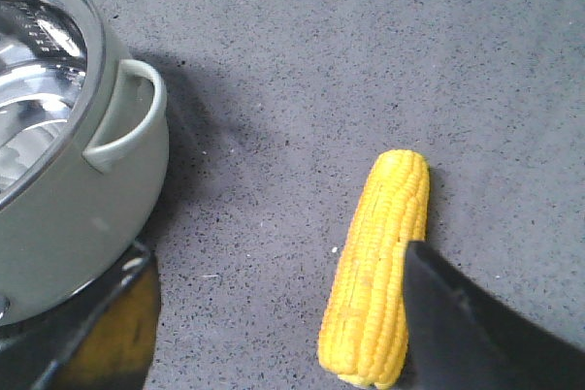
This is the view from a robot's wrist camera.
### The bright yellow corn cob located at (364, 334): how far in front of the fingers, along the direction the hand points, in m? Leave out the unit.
0.119

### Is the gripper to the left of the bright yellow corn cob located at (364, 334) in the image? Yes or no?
yes

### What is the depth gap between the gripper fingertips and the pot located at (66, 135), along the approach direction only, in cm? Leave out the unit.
15.6

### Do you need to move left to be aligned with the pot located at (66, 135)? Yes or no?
yes

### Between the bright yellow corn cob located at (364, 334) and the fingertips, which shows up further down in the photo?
the bright yellow corn cob located at (364, 334)

